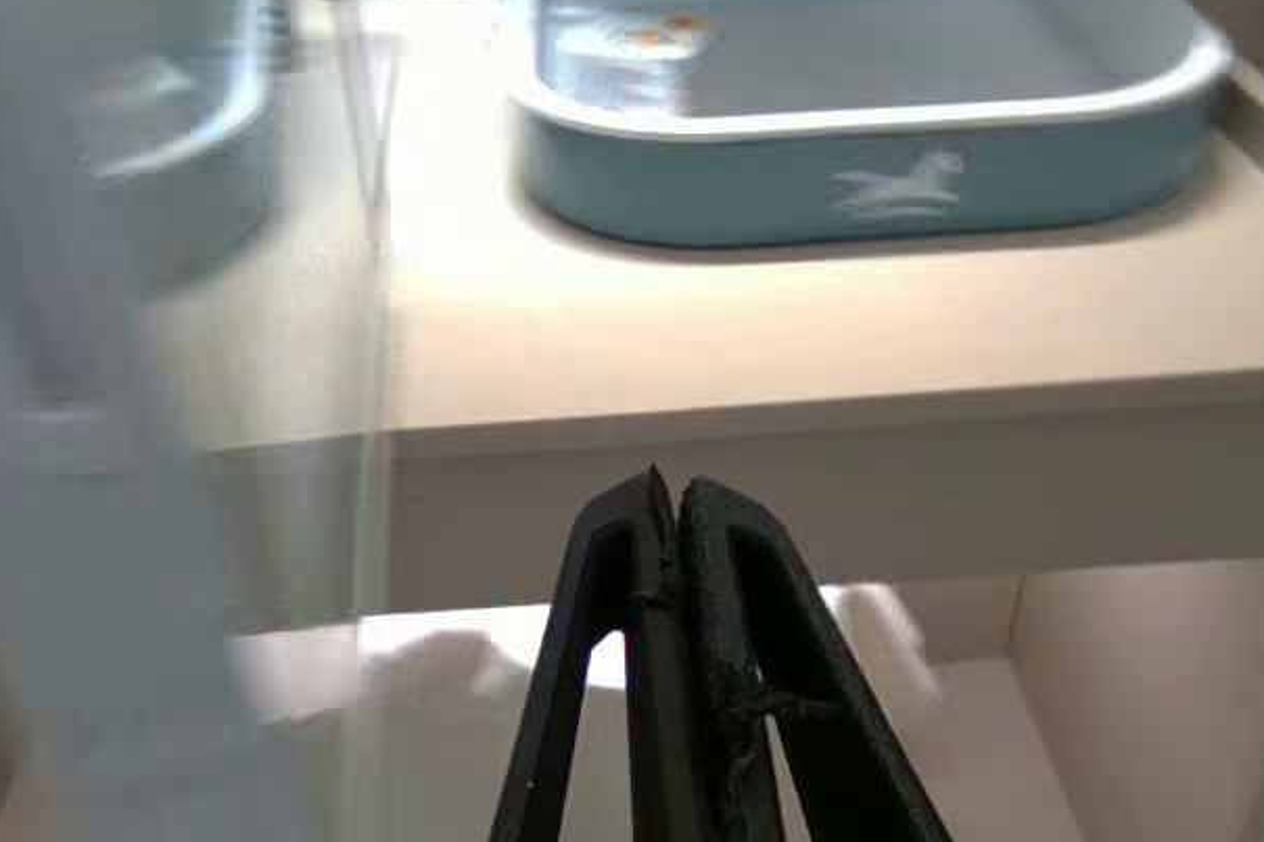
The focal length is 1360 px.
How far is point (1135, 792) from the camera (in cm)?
86.2
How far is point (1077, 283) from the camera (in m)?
0.580
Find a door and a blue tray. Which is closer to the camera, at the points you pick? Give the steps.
Door: pixel (57, 360), depth ≈ 19.5 cm
Blue tray: pixel (870, 151), depth ≈ 59.8 cm
Comparison: 19.5 < 59.8
Closer to the camera: door
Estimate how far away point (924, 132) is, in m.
0.591
